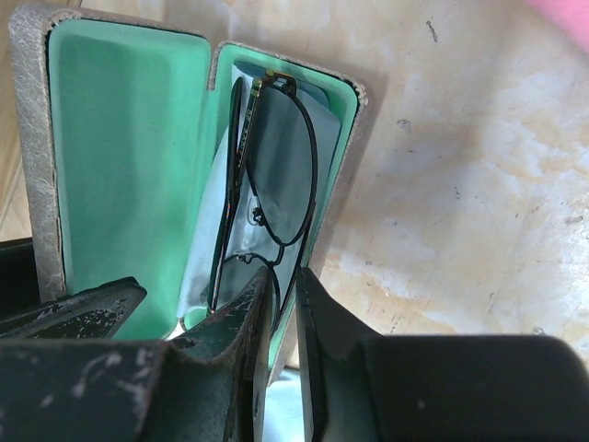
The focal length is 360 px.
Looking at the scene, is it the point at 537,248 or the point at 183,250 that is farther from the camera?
the point at 183,250

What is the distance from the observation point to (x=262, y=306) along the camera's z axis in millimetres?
108

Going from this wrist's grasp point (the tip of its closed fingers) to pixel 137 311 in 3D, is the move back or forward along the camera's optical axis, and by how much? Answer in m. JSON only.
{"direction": "forward", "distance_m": 0.029}

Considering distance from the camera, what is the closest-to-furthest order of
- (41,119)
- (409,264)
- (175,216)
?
(41,119) < (409,264) < (175,216)

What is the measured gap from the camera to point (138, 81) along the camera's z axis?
13.0 centimetres

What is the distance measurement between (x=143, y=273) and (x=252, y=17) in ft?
0.41

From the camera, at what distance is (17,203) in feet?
1.01

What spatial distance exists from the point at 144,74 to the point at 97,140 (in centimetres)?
3.0

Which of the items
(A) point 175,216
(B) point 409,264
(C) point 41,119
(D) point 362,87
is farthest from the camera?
(A) point 175,216

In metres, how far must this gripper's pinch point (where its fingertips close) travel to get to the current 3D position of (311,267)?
0.03

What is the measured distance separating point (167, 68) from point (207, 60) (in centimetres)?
1.7

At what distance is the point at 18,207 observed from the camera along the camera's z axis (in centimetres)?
30.9

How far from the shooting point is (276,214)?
15.1cm

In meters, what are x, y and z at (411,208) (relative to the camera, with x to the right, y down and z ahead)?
(0.046, -0.006, 0.141)

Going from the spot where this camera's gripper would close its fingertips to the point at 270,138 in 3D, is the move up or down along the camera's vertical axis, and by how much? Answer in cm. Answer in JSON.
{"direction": "up", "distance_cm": 5.3}

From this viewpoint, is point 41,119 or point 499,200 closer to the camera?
point 41,119

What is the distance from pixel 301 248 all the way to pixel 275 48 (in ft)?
0.27

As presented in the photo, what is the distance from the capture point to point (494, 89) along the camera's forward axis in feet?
0.38

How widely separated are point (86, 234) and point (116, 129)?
4.0cm

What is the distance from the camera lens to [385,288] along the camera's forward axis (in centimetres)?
15.7

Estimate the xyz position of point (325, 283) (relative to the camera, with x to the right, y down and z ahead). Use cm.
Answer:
(1.5, 2.8, 17.2)

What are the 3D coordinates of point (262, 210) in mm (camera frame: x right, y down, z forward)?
(-13, -6, 152)

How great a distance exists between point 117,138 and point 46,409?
0.12 m

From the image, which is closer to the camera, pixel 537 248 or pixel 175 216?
pixel 537 248

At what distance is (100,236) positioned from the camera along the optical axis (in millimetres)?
139

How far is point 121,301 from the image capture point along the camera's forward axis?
0.449ft

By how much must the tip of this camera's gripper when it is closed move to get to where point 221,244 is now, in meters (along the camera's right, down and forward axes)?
(-0.029, -0.011, 0.012)
